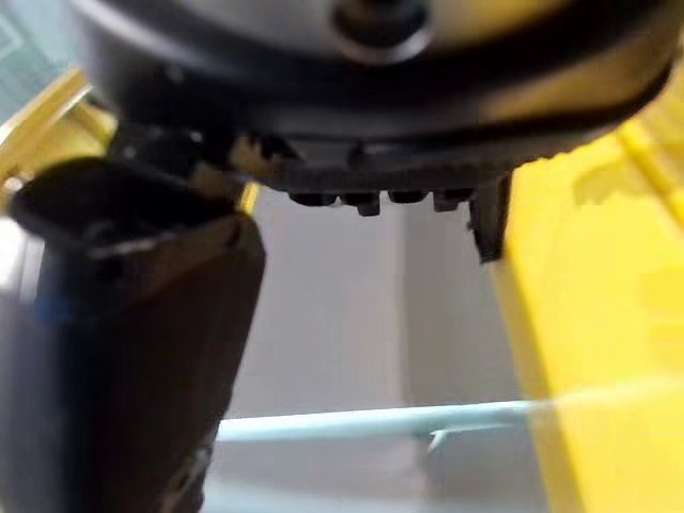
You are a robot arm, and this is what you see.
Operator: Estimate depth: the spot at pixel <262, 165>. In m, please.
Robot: 0.063 metres
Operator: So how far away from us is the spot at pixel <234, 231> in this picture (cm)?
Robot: 6.0 centimetres
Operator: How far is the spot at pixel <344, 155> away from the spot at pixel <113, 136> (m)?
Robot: 0.042 metres
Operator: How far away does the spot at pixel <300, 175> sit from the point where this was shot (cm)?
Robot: 6.8 centimetres
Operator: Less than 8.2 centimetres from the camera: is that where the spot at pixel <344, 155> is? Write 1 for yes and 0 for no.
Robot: 1
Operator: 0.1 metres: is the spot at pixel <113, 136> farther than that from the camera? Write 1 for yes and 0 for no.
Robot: 0
